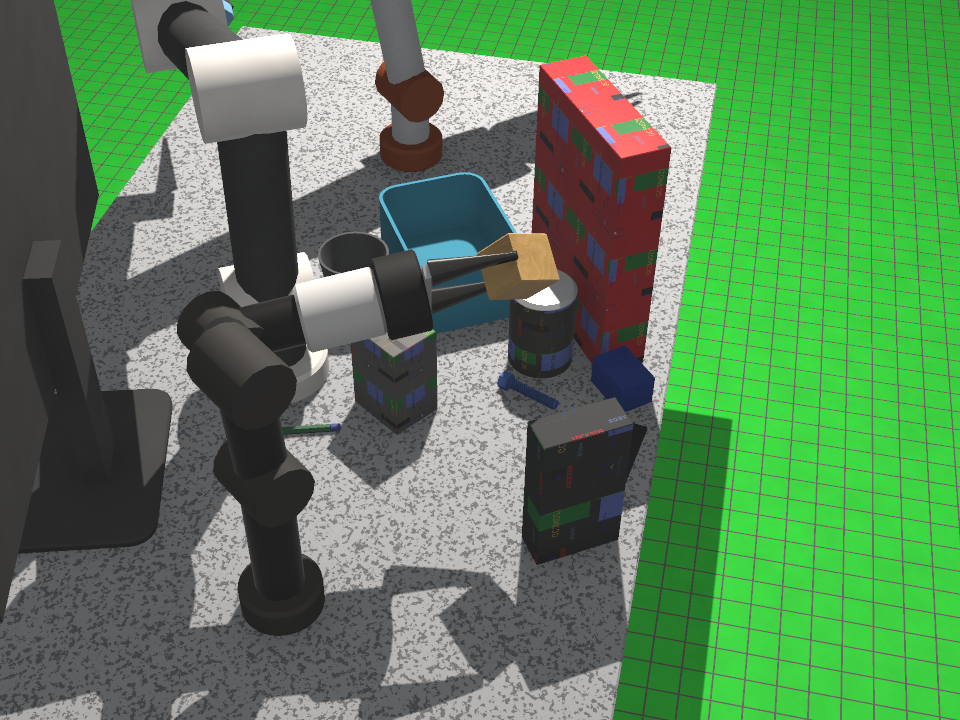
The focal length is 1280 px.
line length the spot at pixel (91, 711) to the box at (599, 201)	2 ft
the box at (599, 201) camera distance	4 ft
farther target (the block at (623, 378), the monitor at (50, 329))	the block
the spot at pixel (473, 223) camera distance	5 ft
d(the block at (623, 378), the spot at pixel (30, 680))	2 ft
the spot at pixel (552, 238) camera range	5 ft
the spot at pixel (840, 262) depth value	9 ft
